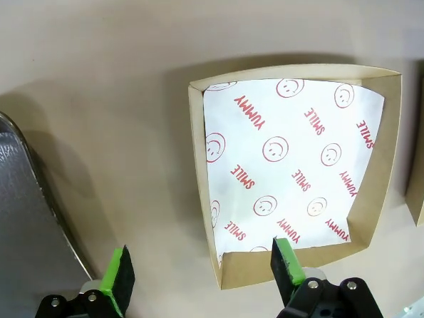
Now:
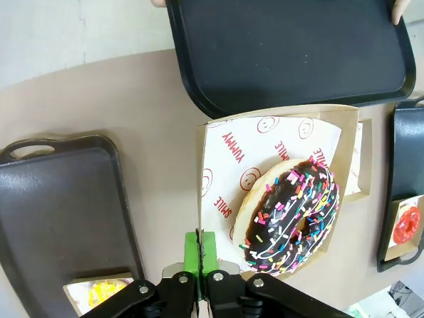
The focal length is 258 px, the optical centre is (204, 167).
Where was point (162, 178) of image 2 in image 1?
[143, 187]
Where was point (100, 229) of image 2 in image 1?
[49, 275]
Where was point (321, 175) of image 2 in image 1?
moved
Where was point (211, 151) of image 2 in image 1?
moved
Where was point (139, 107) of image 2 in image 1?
[74, 28]
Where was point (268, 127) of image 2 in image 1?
moved
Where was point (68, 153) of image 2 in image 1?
out of view
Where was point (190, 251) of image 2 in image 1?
moved
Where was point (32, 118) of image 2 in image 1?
out of view
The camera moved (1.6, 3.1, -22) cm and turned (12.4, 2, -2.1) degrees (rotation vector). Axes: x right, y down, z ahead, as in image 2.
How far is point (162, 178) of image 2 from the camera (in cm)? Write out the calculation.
In image 1: (143, 187)
Lens distortion: small
Without the rotation = (143, 187) rotated by (-12.4, -2, 2.1) degrees = (129, 243)
Shift in y = 243 - 178 = 65 px
Pixels from centre = 243 - 167 = 76 px
Depth = (focal length · move down - pixels from centre · move ahead) / shift = (258 · 3.1 - 76 · (-22)) / 65 = (799.8 - (-1672)) / 65 = 2471.8 / 65 = 38.0 cm
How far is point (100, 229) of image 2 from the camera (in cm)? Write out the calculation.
In image 1: (49, 275)
Lens distortion: too large to triangulate
Depth ≈ 37.9 cm
